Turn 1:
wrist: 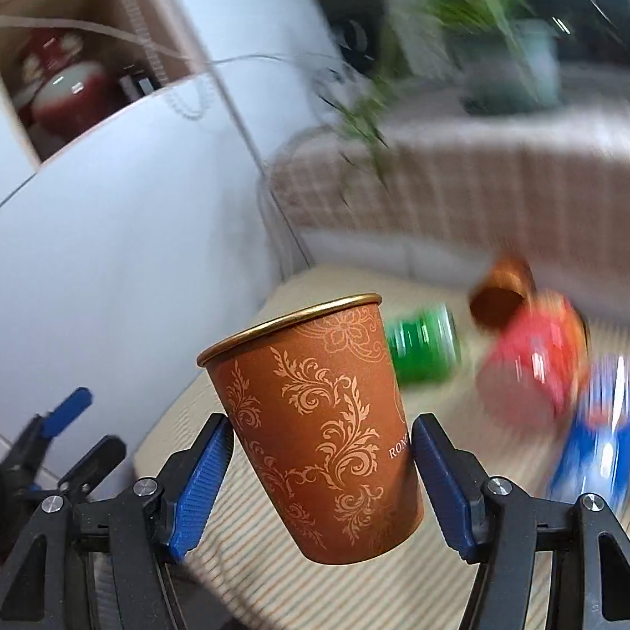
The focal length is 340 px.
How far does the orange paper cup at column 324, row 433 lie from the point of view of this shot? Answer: 9.0 centimetres
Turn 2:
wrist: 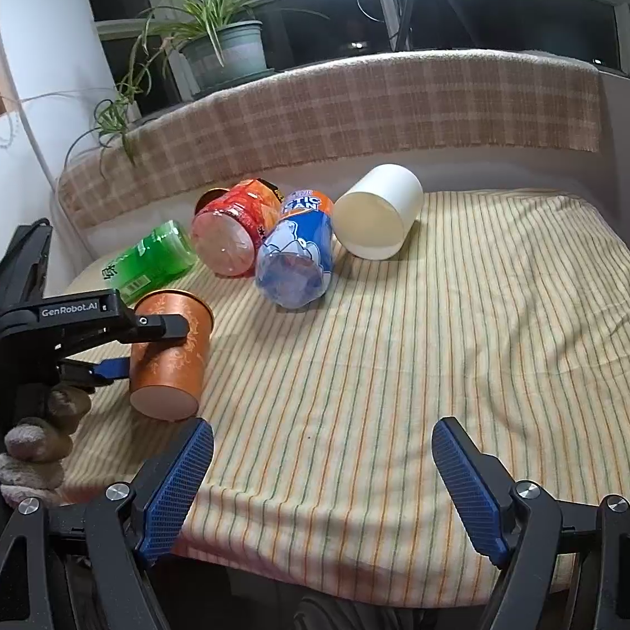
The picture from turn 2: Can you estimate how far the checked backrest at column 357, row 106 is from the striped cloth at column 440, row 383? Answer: 34.9 centimetres
